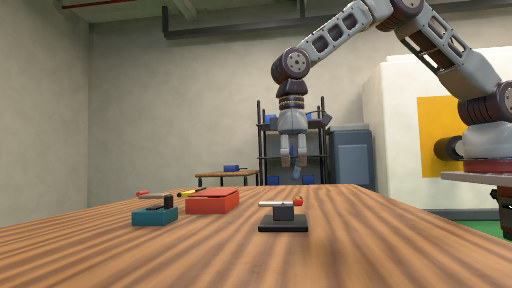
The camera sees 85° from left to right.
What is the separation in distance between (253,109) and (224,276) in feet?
19.381

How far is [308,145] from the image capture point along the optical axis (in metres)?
6.000

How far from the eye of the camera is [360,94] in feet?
19.424

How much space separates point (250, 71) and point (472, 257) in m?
6.139

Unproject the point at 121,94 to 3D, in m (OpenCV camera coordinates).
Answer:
(-3.184, -1.172, 6.680)

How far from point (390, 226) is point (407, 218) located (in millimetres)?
113

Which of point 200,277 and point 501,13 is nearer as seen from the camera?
point 200,277

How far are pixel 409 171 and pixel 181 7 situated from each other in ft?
17.747

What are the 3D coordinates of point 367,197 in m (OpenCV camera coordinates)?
(0.453, 0.217, 1.146)

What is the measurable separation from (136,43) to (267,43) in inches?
123.37

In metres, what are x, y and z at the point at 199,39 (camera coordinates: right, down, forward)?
(-1.301, -2.406, 6.498)

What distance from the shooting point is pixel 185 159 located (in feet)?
20.857

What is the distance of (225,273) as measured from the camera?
15.53 inches

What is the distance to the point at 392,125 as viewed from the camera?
169.96 inches

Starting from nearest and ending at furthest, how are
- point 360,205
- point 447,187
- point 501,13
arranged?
point 360,205
point 447,187
point 501,13

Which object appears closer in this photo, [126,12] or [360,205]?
[360,205]

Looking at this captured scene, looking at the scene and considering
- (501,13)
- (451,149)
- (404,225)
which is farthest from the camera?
(501,13)

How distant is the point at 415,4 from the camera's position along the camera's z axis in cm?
73.2

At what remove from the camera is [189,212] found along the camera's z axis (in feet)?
2.892

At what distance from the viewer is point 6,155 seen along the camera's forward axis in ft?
15.793

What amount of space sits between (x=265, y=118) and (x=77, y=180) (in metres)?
4.494

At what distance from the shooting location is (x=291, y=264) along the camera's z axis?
1.381 feet

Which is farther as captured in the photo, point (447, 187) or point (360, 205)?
point (447, 187)
